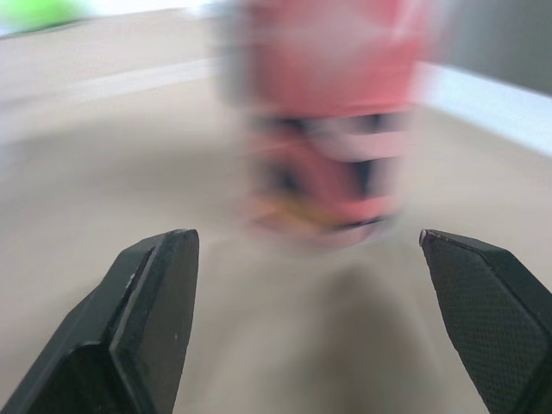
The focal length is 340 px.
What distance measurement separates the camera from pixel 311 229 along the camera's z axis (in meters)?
0.13

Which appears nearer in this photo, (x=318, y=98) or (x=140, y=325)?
(x=140, y=325)

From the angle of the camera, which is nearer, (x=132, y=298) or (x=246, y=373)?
(x=132, y=298)

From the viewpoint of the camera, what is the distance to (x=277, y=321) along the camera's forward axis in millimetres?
101

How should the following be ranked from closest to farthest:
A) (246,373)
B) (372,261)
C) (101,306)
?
1. (101,306)
2. (246,373)
3. (372,261)

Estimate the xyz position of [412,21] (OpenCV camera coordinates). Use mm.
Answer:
(34, -46, 85)

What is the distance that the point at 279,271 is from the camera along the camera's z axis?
0.12m

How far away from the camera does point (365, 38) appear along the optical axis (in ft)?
0.29

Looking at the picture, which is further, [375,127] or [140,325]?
[375,127]

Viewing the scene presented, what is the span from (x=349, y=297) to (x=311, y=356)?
0.94 inches

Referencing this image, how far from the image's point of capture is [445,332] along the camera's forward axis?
9.6 centimetres

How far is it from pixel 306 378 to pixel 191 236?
4.7 centimetres

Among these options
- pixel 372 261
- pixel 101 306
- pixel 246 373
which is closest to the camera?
pixel 101 306

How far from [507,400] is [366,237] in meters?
0.07

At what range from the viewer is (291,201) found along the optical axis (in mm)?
128

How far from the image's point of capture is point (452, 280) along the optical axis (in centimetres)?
8.5

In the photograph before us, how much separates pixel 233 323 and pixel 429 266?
5.9 centimetres

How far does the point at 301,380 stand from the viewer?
87 mm

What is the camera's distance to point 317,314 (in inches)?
4.05

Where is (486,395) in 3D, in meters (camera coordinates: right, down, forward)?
(0.045, 0.040, 0.071)

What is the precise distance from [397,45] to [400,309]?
75 millimetres

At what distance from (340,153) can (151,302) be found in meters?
0.07

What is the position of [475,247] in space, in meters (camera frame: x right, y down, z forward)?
(0.046, 0.009, 0.077)
